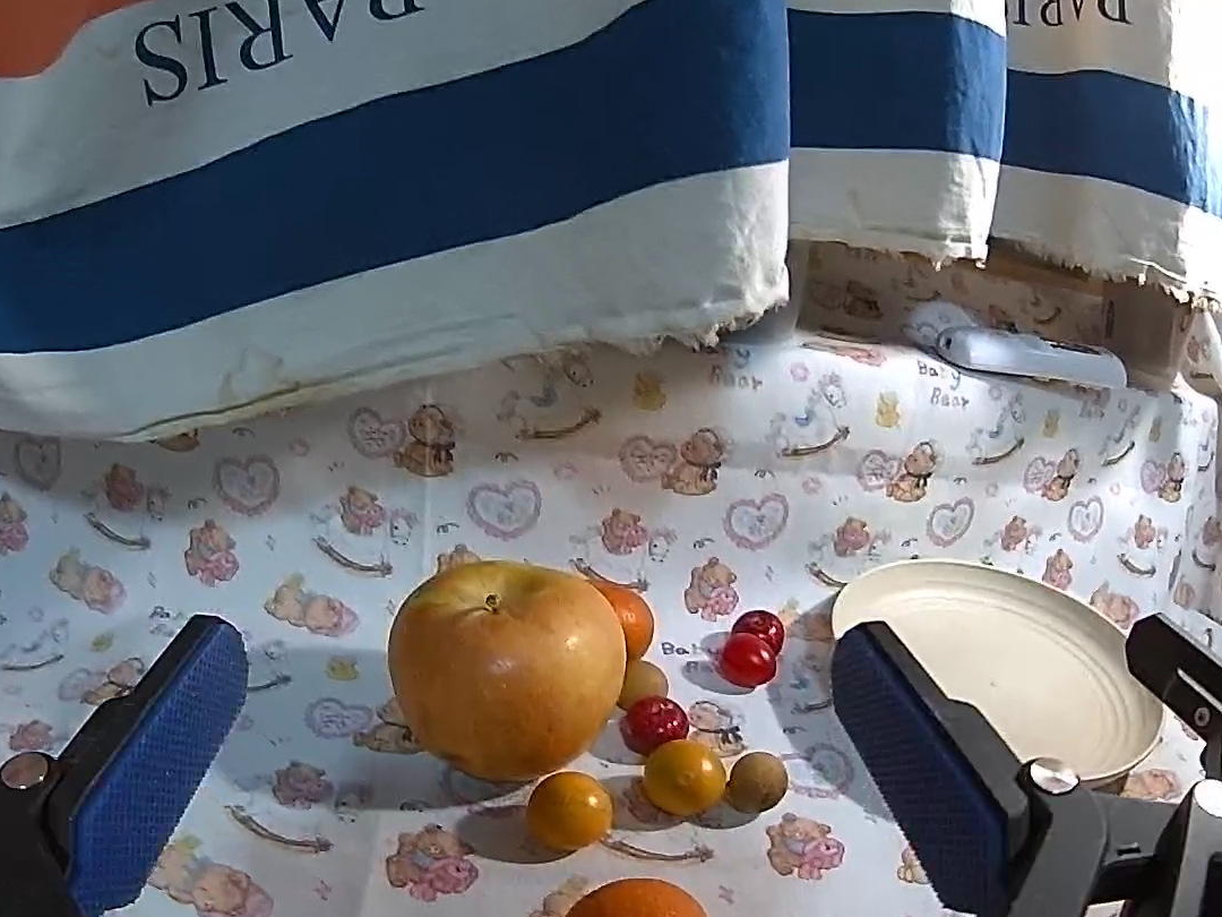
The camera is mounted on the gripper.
Query: Is a small rightward camera yaw a good way to centre the striped cloth @ [232, 40]?
Result: no
Query: Which half of the picture (right or left) would you mask so that the part of the striped cloth @ [232, 40] disappears?
Result: left
